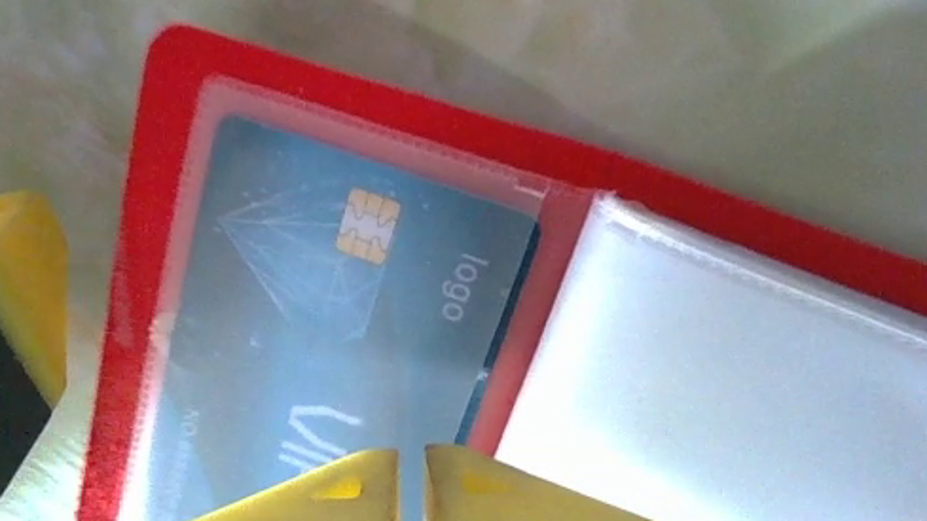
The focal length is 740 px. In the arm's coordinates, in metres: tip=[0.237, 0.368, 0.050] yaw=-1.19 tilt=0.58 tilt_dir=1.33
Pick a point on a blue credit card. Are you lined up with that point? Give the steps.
Blue credit card: at (338, 309)
Spot straight below the gripper: (493, 403)
Gap right in the image ≈ -0.024 m
Gap up in the image ≈ 0.015 m
Image right, in the arm's axes = (cos(yaw), sin(yaw)) = (cos(-1.19), sin(-1.19)) = (0.372, -0.928)
Image up, in the arm's axes = (-sin(yaw), cos(yaw)) = (0.928, 0.372)
Move = gap right * image right + gap up * image up = -0.024 * (0.372, -0.928) + 0.015 * (0.928, 0.372) = (0.005, 0.028) m
New position = tip + move = (0.237, 0.368) + (0.005, 0.028) = (0.242, 0.396) m
Length of the move = sqrt(0.005^2 + 0.028^2) = 0.028 m
Lined up (within 0.02 m)? 0.028 >= 0.02, so no
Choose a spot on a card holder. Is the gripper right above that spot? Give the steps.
Card holder: at (175, 101)
Spot straight below the gripper: (493, 403)
Gap right in the image ≈ -0.047 m
Gap up in the image ≈ 0.049 m
Image right, in the arm's axes = (cos(yaw), sin(yaw)) = (cos(-1.19), sin(-1.19)) = (0.372, -0.928)
Image up, in the arm's axes = (-sin(yaw), cos(yaw)) = (0.928, 0.372)
Move = gap right * image right + gap up * image up = -0.047 * (0.372, -0.928) + 0.049 * (0.928, 0.372) = (0.028, 0.062) m
New position = tip + move = (0.237, 0.368) + (0.028, 0.062) = (0.265, 0.430) m
Length of the move = sqrt(0.028^2 + 0.062^2) = 0.068 m
Lined up (within 0.02 m)? 0.068 >= 0.02, so no
